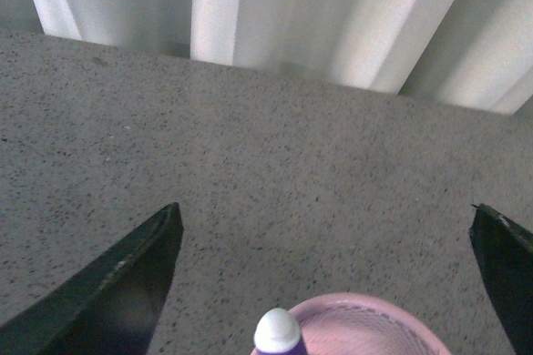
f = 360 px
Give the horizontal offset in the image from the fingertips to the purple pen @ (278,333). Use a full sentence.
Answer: I need to move sideways to line up with the purple pen @ (278,333), and the move is 13 millimeters to the left.
